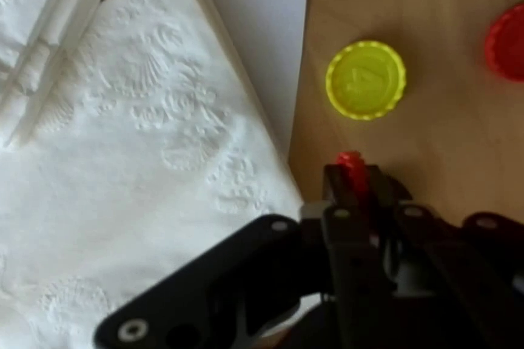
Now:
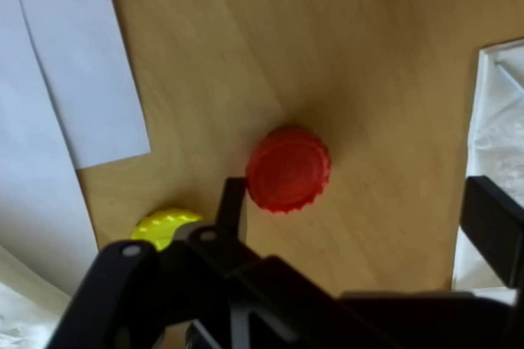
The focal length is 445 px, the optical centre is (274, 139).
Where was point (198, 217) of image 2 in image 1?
[397, 56]
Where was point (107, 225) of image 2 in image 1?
[315, 44]
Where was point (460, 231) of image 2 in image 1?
out of view
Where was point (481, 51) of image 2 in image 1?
out of view
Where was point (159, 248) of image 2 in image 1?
[354, 79]
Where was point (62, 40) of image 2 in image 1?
out of view
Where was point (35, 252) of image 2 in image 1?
[252, 53]
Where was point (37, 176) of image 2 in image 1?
out of view
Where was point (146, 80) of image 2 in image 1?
out of view
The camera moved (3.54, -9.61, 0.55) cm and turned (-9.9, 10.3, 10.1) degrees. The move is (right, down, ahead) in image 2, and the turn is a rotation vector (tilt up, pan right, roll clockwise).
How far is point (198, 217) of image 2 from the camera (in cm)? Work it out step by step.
Same point in image 1: (397, 56)
Lens distortion: small
Corrected for the turn = (397, 56) rotated by (9.9, -10.3, -10.1) degrees = (295, -37)
Disparity in y = -37 - 217 = -254 px
Pixels from centre = -37 - 139 = -176 px
Depth = (focal length × move down - pixels from centre × move ahead) / disparity = (445 × (-9.61) - (-176) × 0.55) / (-254) = (-4276.45 - (-96.8)) / (-254) = -4179.65 / (-254) = 16.5 cm
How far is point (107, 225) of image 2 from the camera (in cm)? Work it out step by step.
Same point in image 1: (315, 44)
Lens distortion: small
Corrected for the turn = (315, 44) rotated by (9.9, -10.3, -10.1) degrees = (210, -40)
Disparity in y = -40 - 225 = -265 px
Pixels from centre = -40 - 139 = -179 px
Depth = (focal length × move down - pixels from centre × move ahead) / disparity = (445 × (-9.61) - (-179) × 0.55) / (-265) = (-4276.45 - (-98.45)) / (-265) = -4178 / (-265) = 15.8 cm
